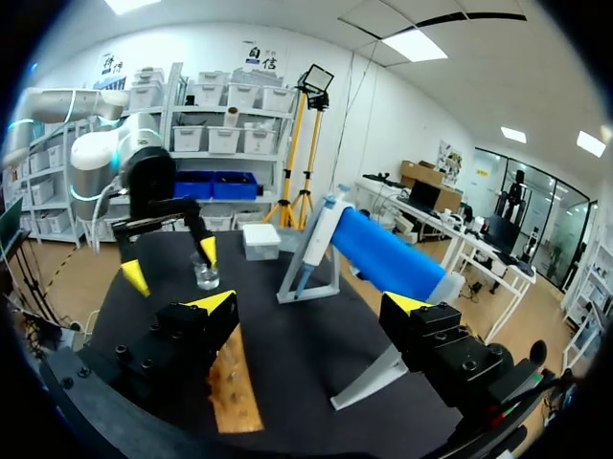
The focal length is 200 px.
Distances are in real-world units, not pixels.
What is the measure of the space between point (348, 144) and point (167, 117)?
2.240 m

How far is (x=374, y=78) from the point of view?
2306mm

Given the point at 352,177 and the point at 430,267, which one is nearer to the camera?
the point at 430,267

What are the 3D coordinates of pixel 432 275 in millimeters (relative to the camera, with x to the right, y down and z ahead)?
(129, 55, 181)

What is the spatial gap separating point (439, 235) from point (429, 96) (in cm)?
266.7

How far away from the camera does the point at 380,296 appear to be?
166.5 centimetres

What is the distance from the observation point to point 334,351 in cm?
34.4

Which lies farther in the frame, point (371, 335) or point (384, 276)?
point (371, 335)

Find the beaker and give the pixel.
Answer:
[205, 275]

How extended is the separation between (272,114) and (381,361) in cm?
185.8

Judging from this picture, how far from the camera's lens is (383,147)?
112.12 inches

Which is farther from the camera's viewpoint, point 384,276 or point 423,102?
point 423,102

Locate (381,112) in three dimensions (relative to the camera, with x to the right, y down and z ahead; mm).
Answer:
(1070, -1682, 2579)

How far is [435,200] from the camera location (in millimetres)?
1775

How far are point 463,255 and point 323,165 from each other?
197.8cm

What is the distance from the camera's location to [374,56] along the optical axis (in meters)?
2.027

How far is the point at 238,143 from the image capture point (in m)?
1.716

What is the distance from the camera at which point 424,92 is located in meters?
2.676
